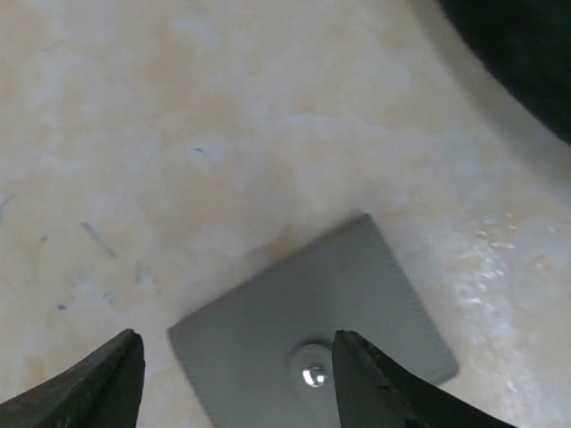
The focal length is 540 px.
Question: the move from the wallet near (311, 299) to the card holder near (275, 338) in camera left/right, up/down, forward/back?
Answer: 0.6 in left, then 0.7 in down, then 0.1 in forward

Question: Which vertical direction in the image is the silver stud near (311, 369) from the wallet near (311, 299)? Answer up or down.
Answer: down

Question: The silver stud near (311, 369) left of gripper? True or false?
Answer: false

